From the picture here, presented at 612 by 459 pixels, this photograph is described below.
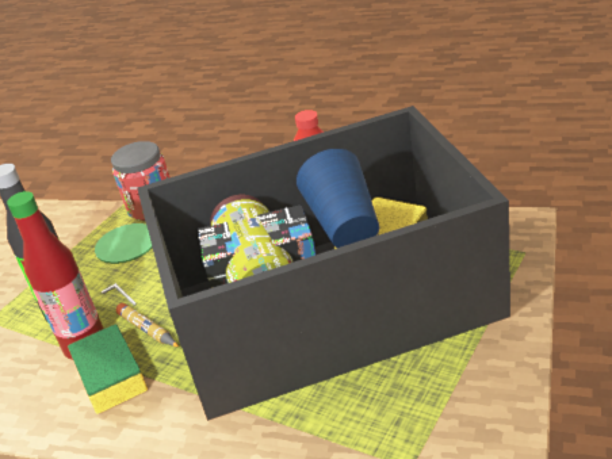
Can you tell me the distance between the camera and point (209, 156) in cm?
266.0

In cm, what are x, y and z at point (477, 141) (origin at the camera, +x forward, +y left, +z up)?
(246.2, -52.5, 27.0)

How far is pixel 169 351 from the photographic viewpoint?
3.318 feet

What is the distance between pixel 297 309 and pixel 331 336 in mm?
62

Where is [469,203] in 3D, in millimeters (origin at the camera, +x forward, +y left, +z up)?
(950, -193, 30)

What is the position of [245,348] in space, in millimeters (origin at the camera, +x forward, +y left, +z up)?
(866, 65, -129)

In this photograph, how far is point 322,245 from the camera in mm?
1135

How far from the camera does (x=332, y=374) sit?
3.037ft

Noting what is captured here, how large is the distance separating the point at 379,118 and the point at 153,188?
309 mm

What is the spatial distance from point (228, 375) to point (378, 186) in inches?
14.63

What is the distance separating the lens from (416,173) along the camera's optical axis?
3.648 ft

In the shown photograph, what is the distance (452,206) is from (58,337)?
0.524 m

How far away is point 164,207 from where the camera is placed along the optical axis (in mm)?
1031

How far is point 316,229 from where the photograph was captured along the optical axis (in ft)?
3.675

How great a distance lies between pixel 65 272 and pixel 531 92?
2.049 m

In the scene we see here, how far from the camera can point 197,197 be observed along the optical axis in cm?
103.7

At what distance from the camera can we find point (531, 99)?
8.590 feet
